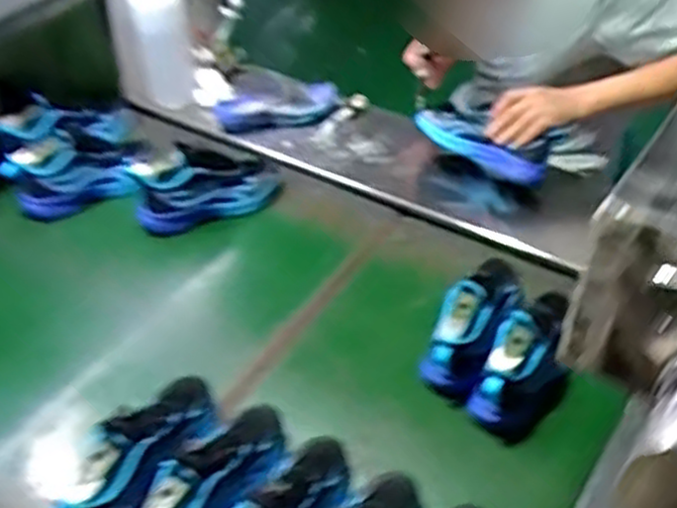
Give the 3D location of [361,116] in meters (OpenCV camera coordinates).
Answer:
(0.048, -0.278, 1.624)

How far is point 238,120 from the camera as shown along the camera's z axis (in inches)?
63.23

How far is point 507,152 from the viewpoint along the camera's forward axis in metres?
1.361

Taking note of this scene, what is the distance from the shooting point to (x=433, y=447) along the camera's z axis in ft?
3.502

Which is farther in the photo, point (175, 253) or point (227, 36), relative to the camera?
point (227, 36)

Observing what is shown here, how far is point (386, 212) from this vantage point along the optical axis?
1439 mm

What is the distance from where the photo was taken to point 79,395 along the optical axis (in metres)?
1.325

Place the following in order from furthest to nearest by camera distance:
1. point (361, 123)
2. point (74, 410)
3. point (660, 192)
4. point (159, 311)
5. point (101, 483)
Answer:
point (361, 123) → point (159, 311) → point (74, 410) → point (101, 483) → point (660, 192)

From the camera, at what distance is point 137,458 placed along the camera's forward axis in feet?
3.115

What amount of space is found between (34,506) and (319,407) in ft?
1.294

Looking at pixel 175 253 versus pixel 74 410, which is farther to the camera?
pixel 175 253

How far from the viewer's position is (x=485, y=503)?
1012 millimetres

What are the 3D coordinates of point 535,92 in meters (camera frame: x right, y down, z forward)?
(0.338, -0.275, 1.352)

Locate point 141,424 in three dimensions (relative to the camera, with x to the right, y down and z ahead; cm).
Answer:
(-24.5, 21.3, 99.1)

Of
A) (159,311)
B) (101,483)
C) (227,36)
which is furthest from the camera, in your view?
(227,36)

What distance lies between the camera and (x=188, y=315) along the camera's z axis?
145.1cm

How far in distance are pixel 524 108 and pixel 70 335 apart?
0.908 meters

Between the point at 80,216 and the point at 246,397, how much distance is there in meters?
0.585

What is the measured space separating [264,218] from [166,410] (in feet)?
1.772

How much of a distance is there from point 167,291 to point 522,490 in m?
0.765

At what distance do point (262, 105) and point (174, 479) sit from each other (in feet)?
3.013

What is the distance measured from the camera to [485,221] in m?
1.435

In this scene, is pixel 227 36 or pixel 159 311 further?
pixel 227 36
